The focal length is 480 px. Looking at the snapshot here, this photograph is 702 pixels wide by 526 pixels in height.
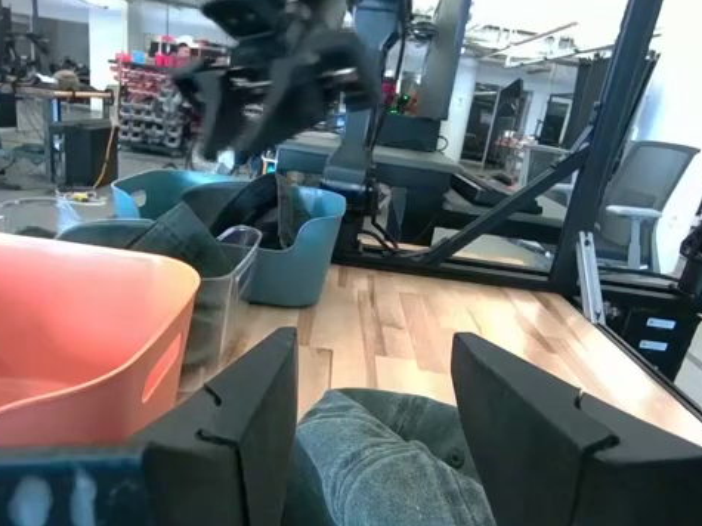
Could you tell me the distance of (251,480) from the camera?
0.213ft

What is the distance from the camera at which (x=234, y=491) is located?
57 millimetres

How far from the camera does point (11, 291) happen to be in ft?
1.045

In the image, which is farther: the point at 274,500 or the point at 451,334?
the point at 451,334

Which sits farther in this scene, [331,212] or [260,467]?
[331,212]

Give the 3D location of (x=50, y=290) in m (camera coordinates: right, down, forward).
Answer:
(-0.205, 0.019, 0.319)

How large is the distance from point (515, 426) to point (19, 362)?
14.40 inches

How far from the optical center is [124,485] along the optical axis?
35 millimetres

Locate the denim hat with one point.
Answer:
(377, 455)

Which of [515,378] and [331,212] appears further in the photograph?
[331,212]

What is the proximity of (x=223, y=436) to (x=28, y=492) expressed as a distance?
2.7 centimetres

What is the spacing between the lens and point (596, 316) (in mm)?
640

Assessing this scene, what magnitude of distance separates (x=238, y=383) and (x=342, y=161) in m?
0.627

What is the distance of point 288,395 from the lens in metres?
0.089

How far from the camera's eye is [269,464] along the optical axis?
0.076 meters

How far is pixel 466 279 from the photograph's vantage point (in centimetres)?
72.7

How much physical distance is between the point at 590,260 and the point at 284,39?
0.528 meters

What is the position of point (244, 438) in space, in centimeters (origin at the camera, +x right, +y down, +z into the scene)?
(-1.4, 2.3, 6.1)
